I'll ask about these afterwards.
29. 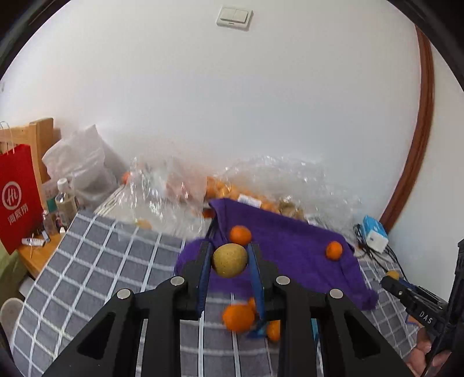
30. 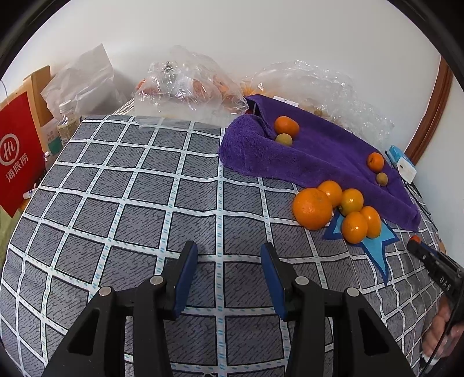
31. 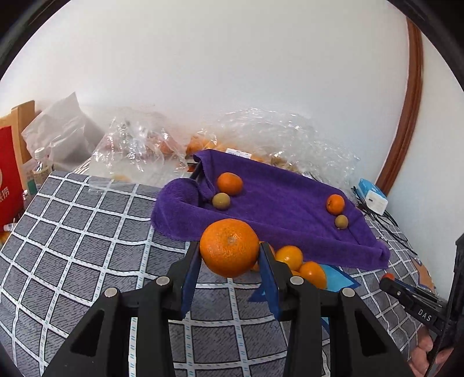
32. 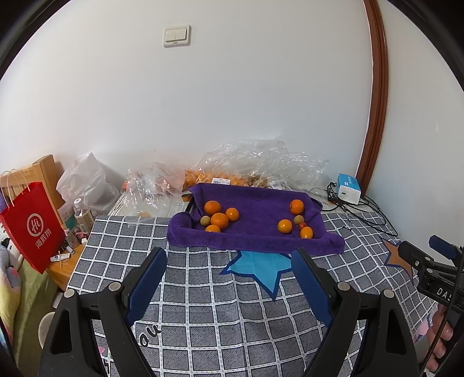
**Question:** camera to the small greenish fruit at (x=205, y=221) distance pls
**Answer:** 396 millimeters

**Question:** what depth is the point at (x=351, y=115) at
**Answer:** 533 millimeters

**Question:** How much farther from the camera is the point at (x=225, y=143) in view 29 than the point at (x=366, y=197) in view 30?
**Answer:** 293 millimeters

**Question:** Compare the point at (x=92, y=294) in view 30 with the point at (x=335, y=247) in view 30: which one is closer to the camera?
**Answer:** the point at (x=92, y=294) in view 30

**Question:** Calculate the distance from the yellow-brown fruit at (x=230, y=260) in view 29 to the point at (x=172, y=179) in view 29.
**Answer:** 287 millimeters

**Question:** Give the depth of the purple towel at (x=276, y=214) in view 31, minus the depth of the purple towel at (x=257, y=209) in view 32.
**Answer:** -206 millimeters

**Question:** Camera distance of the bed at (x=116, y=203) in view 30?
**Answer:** 129 millimeters

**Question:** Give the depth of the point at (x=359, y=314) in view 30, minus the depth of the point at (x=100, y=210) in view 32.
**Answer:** -462 millimeters

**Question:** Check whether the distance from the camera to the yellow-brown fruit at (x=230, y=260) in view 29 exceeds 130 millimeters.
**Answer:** no

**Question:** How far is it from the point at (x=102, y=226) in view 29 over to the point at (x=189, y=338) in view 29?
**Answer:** 223 millimeters

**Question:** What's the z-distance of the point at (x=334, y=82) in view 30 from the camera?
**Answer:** 331 millimeters

